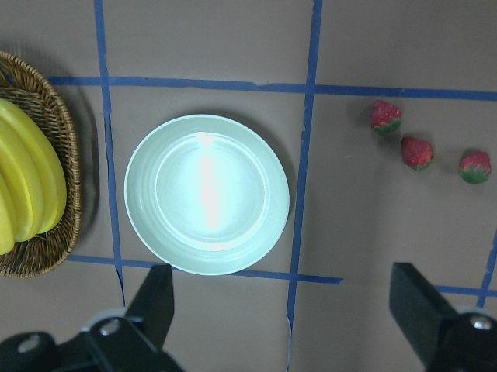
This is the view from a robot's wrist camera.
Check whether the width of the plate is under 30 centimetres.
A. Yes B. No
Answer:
A
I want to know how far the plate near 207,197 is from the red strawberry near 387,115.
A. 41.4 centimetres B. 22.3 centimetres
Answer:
B
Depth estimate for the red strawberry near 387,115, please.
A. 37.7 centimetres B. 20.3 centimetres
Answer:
A
